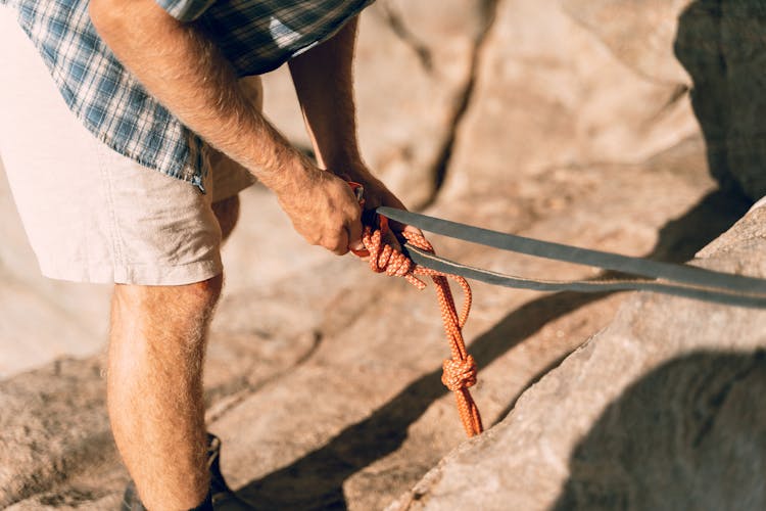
1. Tell me how far into the scene the orange rope at pixel 449,315 sits, measured from the camera. Report lengths in cm. Leave out the unit.
146
2. Compared to pixel 272,31, how much farther from the lens is pixel 96,415 (cm)? Leave out the unit.
52
3. What depth does the camera see pixel 69,195 at (cm)? Leave out the unit.
132
4. Where along the depth axis is pixel 44,77, counting from the camera (cm)? Leave out the unit.
130
